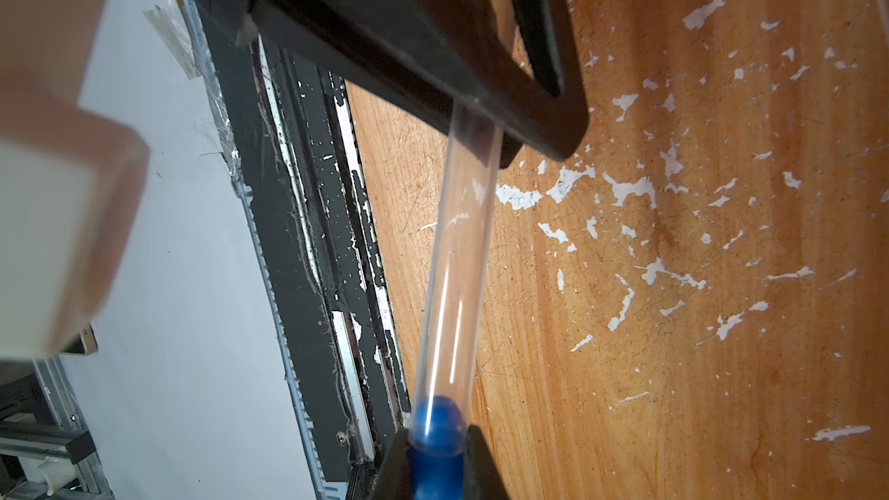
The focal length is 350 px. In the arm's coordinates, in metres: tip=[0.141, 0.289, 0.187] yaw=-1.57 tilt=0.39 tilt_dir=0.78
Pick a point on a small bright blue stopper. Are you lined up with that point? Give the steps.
Small bright blue stopper: at (437, 460)
Where the gripper would land: (441, 445)
Error right in the image: about 0.003 m
Error up in the image: about 0.005 m, after correcting for the viewing angle (in raw pixels, the point is below the landing spot)
Image right, in the arm's axes = (cos(yaw), sin(yaw)) = (cos(-1.57), sin(-1.57)) = (0.001, -1.000)
Image up, in the arm's axes = (-sin(yaw), cos(yaw)) = (1.000, 0.001)
Move = error right * image right + error up * image up = 0.003 * (0.001, -1.000) + 0.005 * (1.000, 0.001) = (0.005, -0.003) m
New position = tip + move = (0.141, 0.289) + (0.005, -0.003) = (0.146, 0.286) m
Distance to move = sqrt(0.005^2 + (-0.003)^2) = 0.006 m
Lined up (within 0.02 m)? 0.006 < 0.02, so yes
